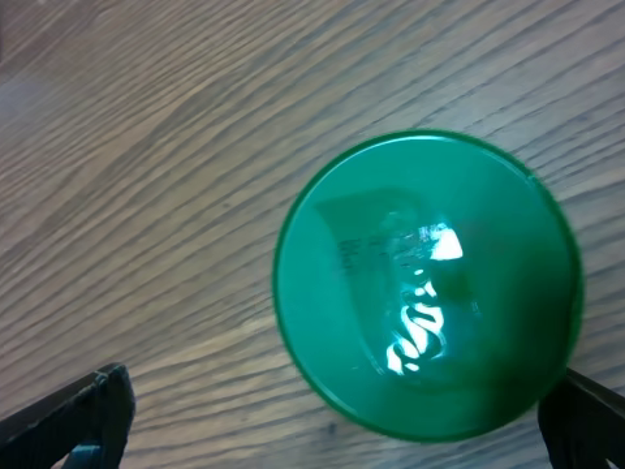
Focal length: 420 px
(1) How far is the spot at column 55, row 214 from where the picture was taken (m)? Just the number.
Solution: 0.251
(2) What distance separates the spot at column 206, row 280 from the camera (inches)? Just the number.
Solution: 8.2
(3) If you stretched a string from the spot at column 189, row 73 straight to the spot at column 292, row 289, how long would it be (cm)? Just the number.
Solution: 17.1
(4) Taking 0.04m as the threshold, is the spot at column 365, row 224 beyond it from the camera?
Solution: Yes
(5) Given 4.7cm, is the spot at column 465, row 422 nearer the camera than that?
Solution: No
